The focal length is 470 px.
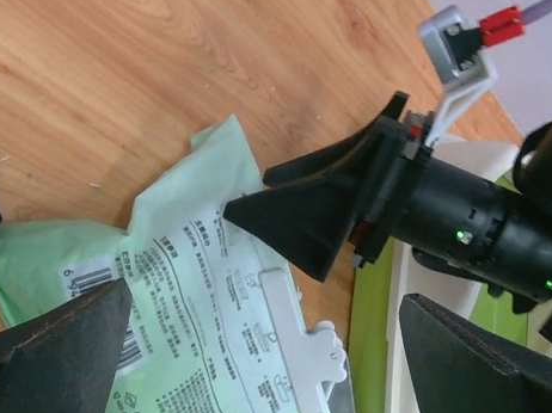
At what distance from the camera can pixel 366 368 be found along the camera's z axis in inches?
18.13

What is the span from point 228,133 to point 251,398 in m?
0.197

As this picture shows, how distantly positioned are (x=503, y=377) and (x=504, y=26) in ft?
0.680

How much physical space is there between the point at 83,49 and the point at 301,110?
0.732ft

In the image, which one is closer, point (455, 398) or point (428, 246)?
point (455, 398)

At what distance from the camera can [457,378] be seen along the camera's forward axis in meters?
0.102

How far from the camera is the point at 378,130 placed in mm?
240

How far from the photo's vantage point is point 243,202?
0.971ft

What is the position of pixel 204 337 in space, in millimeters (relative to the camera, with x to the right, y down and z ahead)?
(-48, 88, 306)

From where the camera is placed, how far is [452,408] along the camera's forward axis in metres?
0.104

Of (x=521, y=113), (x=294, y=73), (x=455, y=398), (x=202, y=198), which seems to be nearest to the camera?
(x=455, y=398)

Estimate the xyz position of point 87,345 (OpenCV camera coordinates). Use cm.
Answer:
(-4.8, 3.5, 11.4)

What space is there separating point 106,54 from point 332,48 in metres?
0.267

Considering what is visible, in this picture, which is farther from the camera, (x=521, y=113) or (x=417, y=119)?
(x=521, y=113)

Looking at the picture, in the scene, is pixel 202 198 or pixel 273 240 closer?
pixel 273 240

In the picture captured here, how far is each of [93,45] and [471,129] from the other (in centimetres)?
56.8

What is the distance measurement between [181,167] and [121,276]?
0.091m

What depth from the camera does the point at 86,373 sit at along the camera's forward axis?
4.47 inches

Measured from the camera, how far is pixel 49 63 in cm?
33.9

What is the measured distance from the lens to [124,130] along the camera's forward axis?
0.369 meters

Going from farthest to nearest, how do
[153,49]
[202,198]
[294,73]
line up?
[294,73], [153,49], [202,198]

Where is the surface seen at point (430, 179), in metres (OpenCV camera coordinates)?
(0.089, -0.015, 0.273)

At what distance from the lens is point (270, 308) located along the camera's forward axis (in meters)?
0.348
